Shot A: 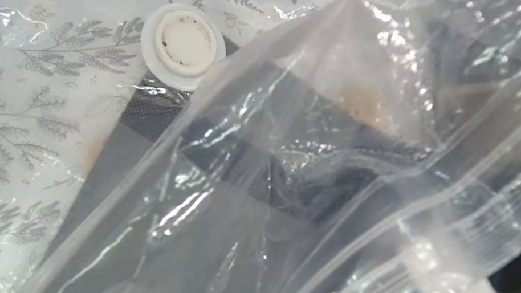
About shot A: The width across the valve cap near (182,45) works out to 5.4 centimetres.
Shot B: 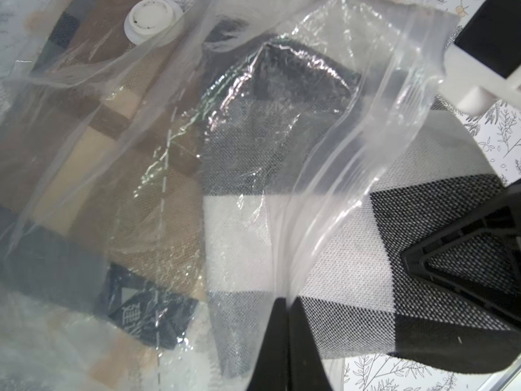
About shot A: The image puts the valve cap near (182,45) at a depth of 27.2 centimetres.
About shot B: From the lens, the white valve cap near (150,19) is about 28.0 centimetres away.
